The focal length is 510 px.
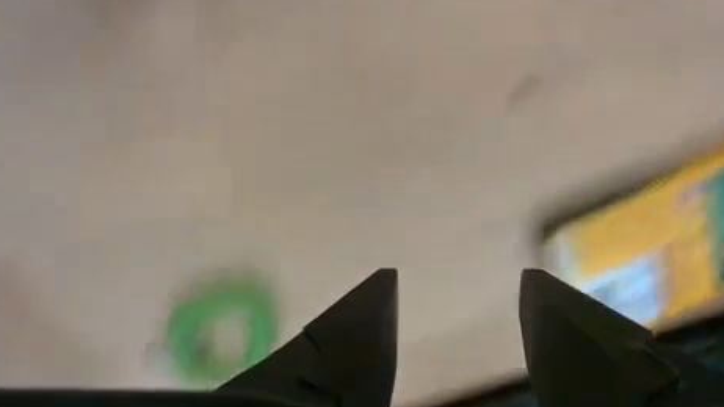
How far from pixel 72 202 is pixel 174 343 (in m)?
0.071

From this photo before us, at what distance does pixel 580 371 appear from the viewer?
73mm

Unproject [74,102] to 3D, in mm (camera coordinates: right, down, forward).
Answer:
(-88, -31, 164)

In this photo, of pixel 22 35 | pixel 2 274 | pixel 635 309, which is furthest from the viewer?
pixel 635 309

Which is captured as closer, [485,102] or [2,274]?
[485,102]

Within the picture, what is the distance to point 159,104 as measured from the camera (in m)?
0.166

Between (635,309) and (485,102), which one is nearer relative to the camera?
(485,102)

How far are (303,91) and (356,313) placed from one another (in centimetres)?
10.2

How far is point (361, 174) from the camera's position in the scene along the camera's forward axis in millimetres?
183

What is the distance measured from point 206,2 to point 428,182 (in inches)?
3.66

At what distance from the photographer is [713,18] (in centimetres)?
16.1

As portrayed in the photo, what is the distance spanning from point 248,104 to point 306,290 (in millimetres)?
80

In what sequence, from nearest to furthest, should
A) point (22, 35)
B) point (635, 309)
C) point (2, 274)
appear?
point (22, 35)
point (2, 274)
point (635, 309)

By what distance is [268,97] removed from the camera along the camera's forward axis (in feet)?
0.548

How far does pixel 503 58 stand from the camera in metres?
0.164

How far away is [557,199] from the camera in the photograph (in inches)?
7.63

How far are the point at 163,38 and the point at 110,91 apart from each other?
0.081 ft

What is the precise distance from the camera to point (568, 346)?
7.8cm

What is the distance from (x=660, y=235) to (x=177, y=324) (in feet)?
0.665

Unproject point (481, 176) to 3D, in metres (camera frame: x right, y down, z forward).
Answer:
(0.045, -0.010, 0.186)

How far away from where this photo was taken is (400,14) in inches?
6.13

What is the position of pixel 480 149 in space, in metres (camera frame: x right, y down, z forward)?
(0.043, -0.020, 0.181)

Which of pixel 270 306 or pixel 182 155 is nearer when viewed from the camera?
pixel 182 155
